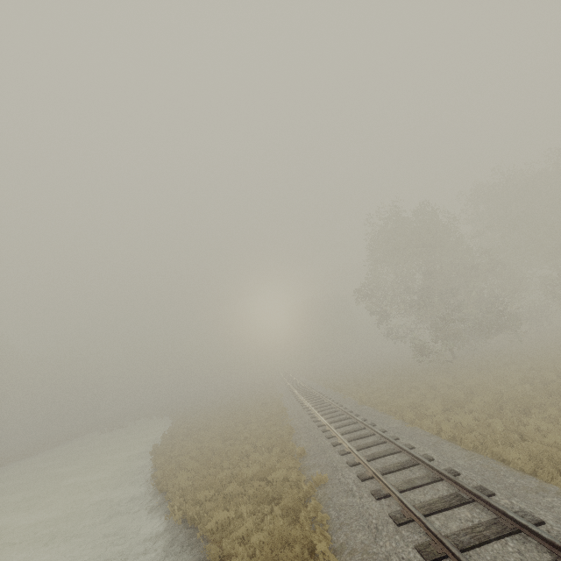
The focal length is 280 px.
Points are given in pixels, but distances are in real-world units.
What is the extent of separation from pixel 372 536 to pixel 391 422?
27.7 ft

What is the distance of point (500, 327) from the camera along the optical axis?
25.7 meters

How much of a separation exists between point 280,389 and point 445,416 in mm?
28729

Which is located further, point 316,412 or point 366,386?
point 366,386

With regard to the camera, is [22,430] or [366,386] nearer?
[366,386]

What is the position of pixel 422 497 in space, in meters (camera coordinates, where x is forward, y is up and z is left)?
(7.21, -5.58, -3.66)

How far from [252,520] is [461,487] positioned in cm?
617

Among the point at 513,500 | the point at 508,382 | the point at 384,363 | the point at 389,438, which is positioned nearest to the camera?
the point at 513,500

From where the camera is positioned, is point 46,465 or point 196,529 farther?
point 46,465

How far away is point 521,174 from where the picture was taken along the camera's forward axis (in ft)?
101

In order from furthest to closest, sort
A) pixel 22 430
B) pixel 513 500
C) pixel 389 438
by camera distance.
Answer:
pixel 22 430, pixel 389 438, pixel 513 500

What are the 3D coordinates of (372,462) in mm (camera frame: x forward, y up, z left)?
(9859, -6393, -3251)

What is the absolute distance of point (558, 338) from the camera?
26.9 metres

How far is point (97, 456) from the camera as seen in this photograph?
28.3 meters

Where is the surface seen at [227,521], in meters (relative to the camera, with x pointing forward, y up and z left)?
(8.82, -7.59, 1.67)

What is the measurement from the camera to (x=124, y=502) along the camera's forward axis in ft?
45.5
